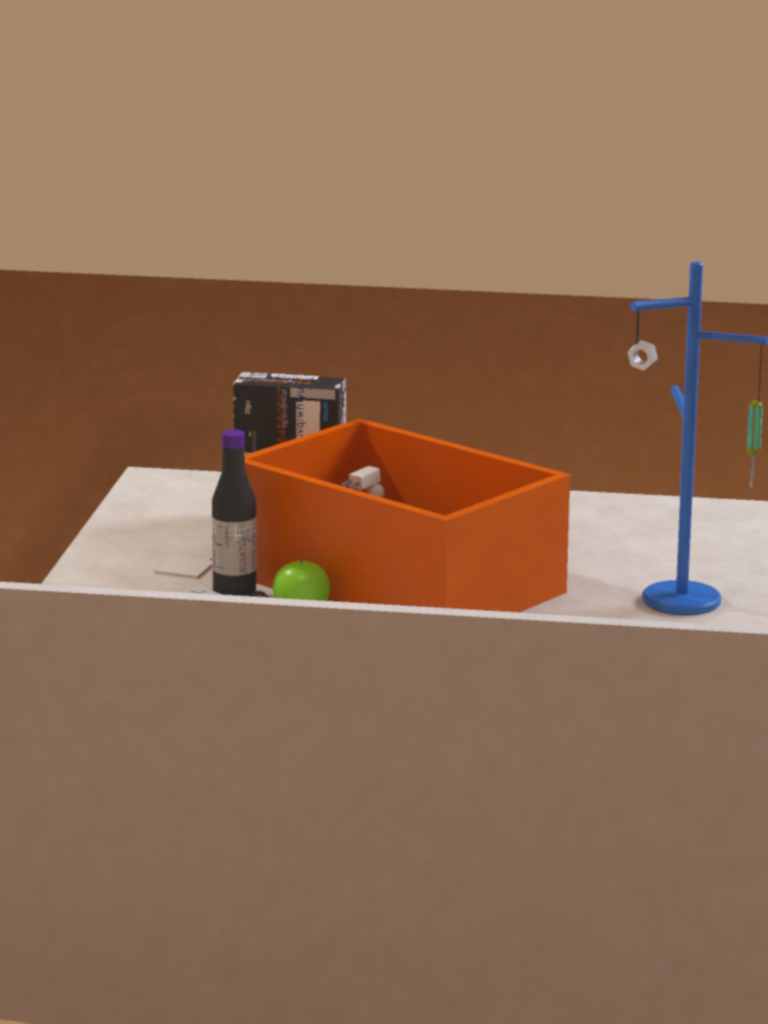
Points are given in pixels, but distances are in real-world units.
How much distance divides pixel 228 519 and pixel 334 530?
0.143 metres

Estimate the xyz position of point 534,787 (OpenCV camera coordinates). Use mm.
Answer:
(174, 319, 3392)

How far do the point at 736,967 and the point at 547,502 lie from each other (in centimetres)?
75.9

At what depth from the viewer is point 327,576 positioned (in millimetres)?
3926

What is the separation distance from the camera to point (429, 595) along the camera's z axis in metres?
3.810

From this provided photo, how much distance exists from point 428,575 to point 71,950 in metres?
0.675

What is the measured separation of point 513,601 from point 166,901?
685mm

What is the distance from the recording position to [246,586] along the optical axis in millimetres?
3947

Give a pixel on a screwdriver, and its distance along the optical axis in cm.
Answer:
(754, 433), 384.4 cm

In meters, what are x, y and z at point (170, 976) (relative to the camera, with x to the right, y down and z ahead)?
(-0.258, 0.561, 3.540)

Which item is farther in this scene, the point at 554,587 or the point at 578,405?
the point at 578,405

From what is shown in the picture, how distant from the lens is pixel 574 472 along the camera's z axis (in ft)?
22.784

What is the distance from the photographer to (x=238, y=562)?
154.76 inches

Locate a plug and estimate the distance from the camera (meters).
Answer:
(363, 478), 4.067 meters

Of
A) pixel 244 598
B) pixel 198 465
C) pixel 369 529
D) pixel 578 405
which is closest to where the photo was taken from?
pixel 244 598

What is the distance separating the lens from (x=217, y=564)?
12.929 ft

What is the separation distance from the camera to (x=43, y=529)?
6.522 metres

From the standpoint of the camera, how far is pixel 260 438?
419.3 centimetres

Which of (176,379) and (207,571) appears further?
(176,379)
